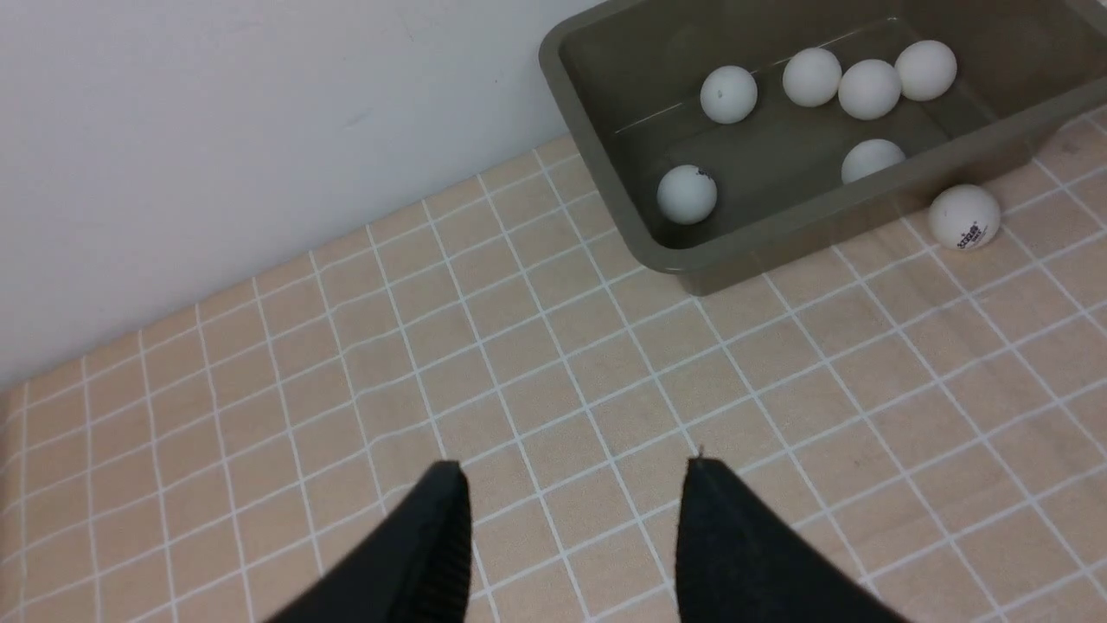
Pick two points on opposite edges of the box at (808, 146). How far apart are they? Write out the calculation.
Physical span: about 28.3 cm
Edges: (577, 146), (1038, 146)
Span in the image = 1038 - 577 = 461 px
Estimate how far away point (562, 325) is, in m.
0.528
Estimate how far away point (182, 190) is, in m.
0.538
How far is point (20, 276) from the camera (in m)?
0.544
